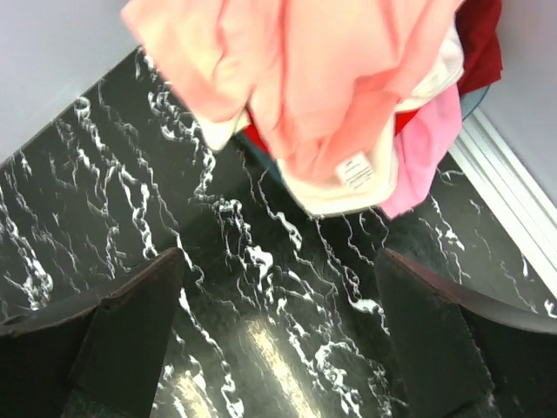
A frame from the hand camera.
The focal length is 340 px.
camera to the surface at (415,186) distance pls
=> Around 313 millimeters
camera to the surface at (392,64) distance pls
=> Around 229 millimeters
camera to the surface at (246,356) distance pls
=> Around 439 millimeters
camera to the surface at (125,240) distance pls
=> Around 485 millimeters
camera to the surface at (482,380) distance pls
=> Around 70 millimeters
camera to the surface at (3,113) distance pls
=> Around 463 millimeters
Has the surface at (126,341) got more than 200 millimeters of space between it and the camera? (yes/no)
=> No
